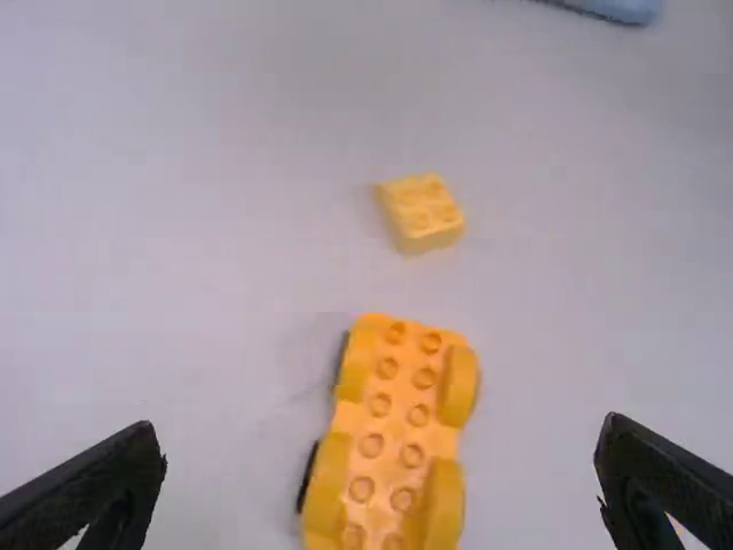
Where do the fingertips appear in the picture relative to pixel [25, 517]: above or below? above
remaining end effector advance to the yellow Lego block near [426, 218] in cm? 15.2 cm
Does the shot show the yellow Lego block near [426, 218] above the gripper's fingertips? yes
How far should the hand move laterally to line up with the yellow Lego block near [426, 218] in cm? right by 2.6 cm
